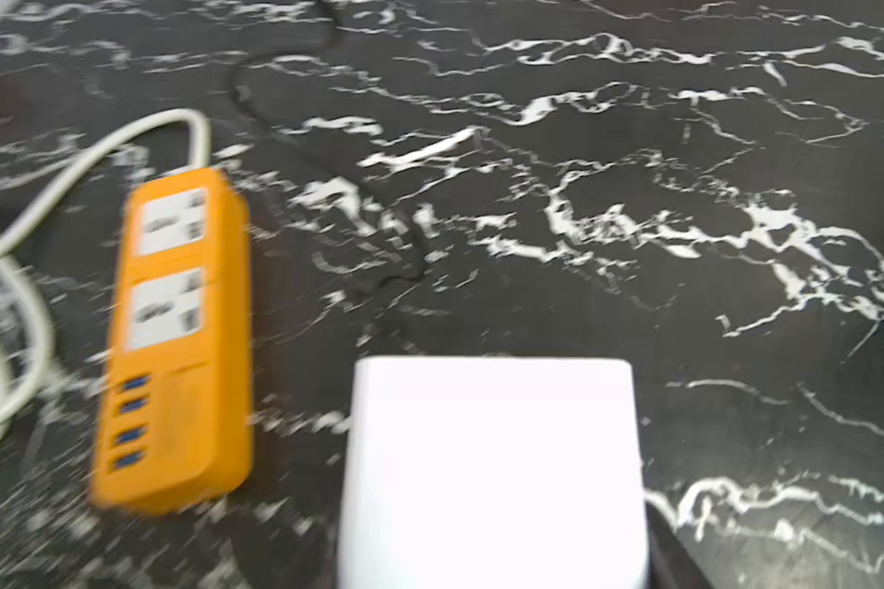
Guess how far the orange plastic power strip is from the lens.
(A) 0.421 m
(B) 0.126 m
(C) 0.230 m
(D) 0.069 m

(C)

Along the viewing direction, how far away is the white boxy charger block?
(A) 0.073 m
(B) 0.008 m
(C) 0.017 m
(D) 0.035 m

(A)

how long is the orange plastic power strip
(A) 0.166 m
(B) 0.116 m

(A)

